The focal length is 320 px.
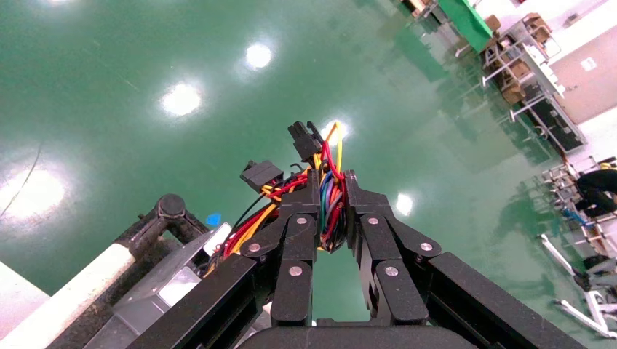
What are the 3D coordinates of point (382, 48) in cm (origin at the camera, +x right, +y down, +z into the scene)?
(77.4, -140.1, 341.5)

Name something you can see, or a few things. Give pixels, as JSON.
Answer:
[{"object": "grey box", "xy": [167, 294]}]

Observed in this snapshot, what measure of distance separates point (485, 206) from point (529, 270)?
0.81m

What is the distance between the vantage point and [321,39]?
266.7 cm

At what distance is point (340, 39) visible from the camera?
2.90 m

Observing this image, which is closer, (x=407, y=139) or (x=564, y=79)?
(x=407, y=139)

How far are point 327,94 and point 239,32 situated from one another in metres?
0.74

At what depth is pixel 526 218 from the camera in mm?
3871

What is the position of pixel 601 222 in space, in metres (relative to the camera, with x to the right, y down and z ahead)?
(4.231, 0.654, 4.576)

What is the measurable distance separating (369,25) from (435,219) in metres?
2.26

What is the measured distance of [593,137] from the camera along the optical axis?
5.00 metres

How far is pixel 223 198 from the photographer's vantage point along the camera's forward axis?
1.45 m

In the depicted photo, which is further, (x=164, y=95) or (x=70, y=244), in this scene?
(x=164, y=95)

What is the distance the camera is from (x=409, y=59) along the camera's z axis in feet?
12.38

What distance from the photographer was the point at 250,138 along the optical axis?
171.1 cm

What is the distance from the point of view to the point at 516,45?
4.62m

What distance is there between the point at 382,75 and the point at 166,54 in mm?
2116

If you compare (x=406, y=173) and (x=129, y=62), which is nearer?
(x=129, y=62)
